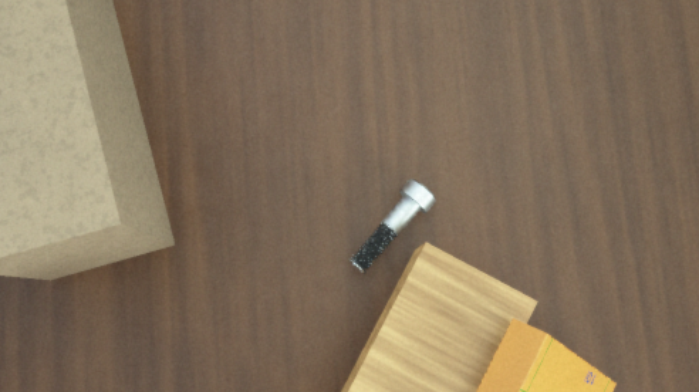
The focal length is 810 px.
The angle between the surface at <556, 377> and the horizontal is 48 degrees.
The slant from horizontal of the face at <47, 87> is 0 degrees.
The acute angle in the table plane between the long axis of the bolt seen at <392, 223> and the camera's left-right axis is 49 degrees.
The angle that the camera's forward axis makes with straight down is 8 degrees.
